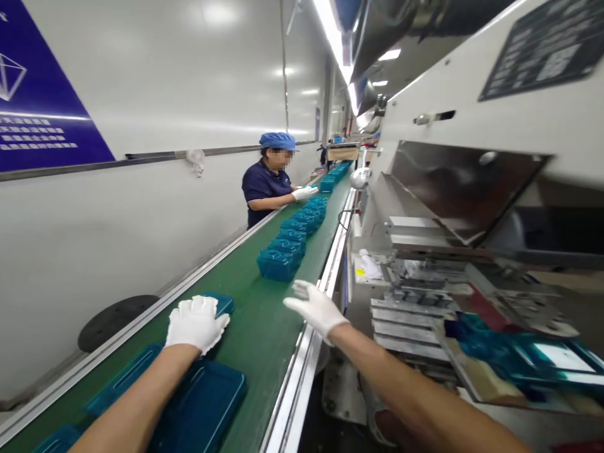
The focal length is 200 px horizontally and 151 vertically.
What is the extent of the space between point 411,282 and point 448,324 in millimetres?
177

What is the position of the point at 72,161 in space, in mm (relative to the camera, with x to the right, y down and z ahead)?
(-1087, -408, 844)

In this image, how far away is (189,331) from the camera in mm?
353

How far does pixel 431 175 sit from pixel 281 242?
0.43m

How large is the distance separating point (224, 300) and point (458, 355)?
46.0 centimetres

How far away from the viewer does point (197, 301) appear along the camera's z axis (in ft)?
1.46

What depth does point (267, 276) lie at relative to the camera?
594 millimetres

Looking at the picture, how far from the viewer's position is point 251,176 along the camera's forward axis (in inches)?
45.38

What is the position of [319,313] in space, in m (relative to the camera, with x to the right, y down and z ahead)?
(0.029, 0.197, 0.336)

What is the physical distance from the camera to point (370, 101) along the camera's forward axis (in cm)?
185.9

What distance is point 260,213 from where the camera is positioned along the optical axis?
1.36 meters

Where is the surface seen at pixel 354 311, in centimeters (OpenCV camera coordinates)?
(15.3, 34.0, 59.8)

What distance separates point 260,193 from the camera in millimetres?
1163

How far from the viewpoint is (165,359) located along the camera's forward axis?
0.28m

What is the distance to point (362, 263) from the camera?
1.933 feet

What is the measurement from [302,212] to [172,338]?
678 mm
